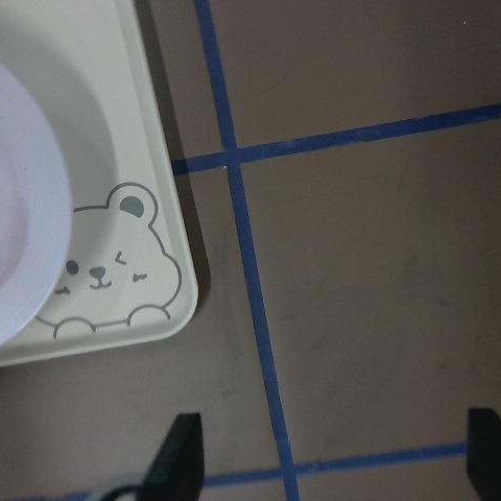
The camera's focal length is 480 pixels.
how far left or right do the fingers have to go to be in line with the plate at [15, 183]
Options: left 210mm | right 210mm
left 210mm
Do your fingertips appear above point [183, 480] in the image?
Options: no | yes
yes
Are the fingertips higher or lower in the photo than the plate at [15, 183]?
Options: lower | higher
lower
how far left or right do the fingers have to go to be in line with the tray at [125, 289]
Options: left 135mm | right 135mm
left 135mm
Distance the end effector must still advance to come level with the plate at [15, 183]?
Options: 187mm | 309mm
187mm
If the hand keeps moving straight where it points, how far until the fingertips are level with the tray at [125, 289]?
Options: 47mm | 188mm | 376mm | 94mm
188mm
